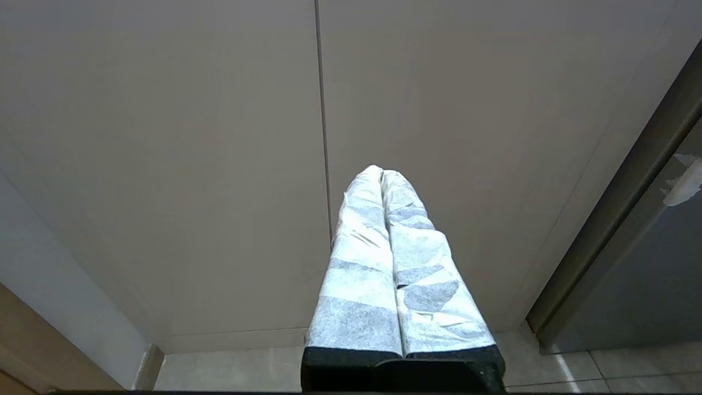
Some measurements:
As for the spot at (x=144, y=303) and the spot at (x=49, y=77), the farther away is the spot at (x=144, y=303).
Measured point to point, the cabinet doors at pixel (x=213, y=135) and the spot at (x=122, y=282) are 53.8 centimetres apart.
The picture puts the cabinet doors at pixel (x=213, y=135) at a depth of 65.6 centimetres.
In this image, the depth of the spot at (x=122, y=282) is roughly 92.2 centimetres.
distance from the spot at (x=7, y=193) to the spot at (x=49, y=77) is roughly 30.4 centimetres
